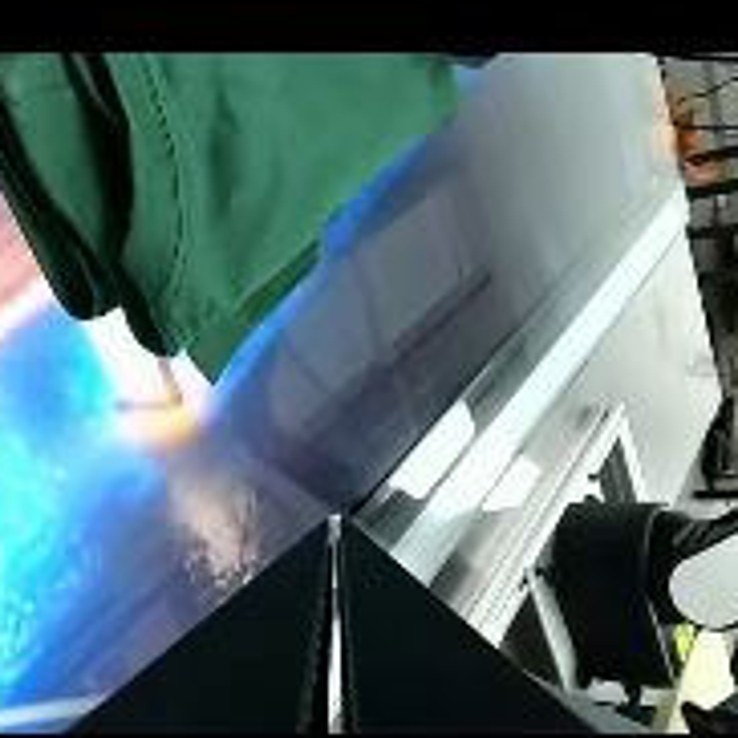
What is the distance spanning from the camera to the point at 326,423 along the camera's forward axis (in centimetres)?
57.3

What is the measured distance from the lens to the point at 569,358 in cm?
84.1

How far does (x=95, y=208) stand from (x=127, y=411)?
0.094 meters

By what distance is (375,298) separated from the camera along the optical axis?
0.623 meters

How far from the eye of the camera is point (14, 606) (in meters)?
0.393

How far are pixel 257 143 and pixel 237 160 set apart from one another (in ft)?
0.064

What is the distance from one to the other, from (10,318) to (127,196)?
76 millimetres

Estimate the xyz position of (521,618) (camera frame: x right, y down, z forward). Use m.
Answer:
(0.111, 0.182, 0.706)

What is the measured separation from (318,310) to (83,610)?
0.229m

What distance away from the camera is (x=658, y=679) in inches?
28.59

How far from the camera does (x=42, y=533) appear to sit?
40.6 centimetres

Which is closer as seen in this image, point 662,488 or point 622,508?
point 622,508

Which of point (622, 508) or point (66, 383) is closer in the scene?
point (66, 383)

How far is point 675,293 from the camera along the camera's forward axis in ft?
3.587

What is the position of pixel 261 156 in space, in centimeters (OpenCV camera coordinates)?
(-5.4, -10.8, 49.6)

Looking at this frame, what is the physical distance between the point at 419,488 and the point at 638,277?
17.77 inches

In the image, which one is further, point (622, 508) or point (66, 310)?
point (622, 508)

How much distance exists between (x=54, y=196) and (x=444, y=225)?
0.348 meters

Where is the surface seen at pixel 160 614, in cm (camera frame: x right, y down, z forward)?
(-10.0, 11.7, 45.8)

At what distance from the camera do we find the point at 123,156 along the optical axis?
0.426 m

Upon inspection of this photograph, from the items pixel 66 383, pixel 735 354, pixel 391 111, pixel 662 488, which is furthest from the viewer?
pixel 735 354

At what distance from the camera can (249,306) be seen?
0.511 metres

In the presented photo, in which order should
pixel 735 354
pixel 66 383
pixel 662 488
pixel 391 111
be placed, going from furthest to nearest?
pixel 735 354, pixel 662 488, pixel 391 111, pixel 66 383
